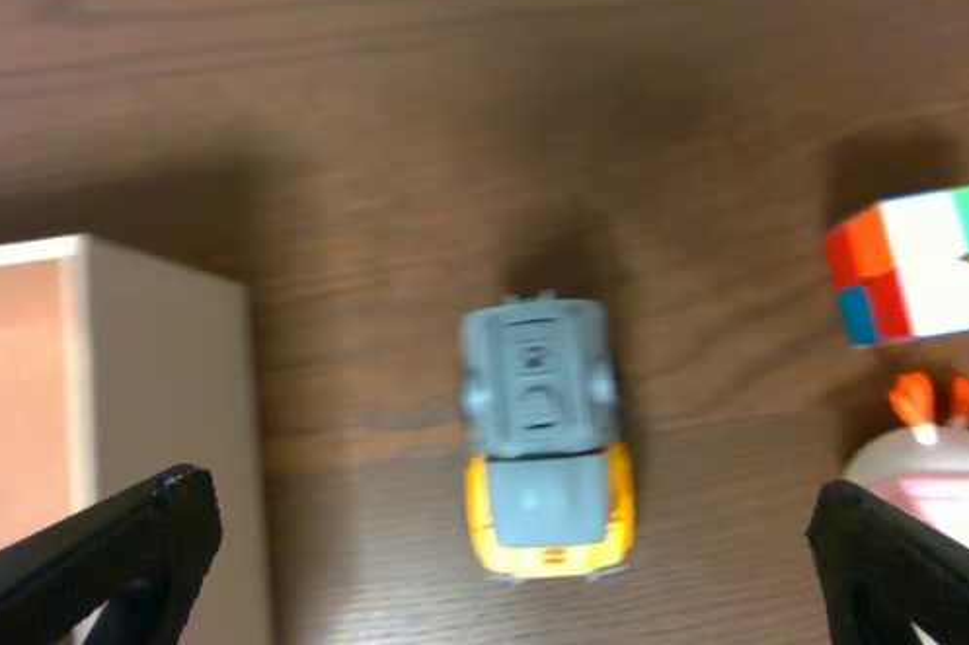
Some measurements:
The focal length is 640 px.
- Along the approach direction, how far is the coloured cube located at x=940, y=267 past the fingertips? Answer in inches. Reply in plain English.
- To be level with the coloured cube located at x=940, y=267, the gripper must still advance 5.1 inches.
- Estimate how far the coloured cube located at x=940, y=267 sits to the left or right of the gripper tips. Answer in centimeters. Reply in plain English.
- The side offset from the fingertips to the coloured cube located at x=940, y=267 works out to 14.9 centimeters to the right.
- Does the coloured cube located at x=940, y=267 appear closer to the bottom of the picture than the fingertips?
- No.
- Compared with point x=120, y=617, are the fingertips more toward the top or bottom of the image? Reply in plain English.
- The fingertips are nearer the top of the image than point x=120, y=617.
